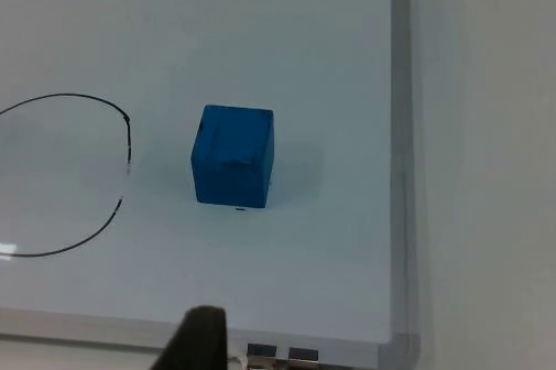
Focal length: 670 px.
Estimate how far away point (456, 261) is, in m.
0.43
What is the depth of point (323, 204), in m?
0.46
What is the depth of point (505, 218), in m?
0.45
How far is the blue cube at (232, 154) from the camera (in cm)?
46.5
